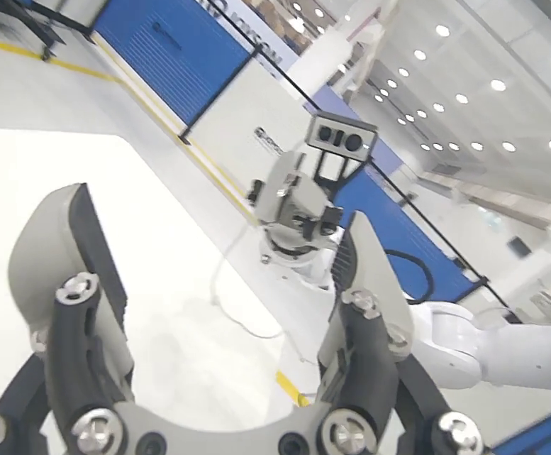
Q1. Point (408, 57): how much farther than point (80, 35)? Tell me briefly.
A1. Depth-wise, point (408, 57) exceeds point (80, 35) by 3.25 m.

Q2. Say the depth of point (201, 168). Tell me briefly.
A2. From where the picture was taken, point (201, 168) is about 3.33 m away.

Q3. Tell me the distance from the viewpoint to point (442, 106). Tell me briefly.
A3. The distance from the camera to point (442, 106) is 6.56 m.

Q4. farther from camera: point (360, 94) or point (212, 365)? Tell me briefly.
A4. Of the pair point (360, 94) and point (212, 365), the one farther out is point (360, 94).

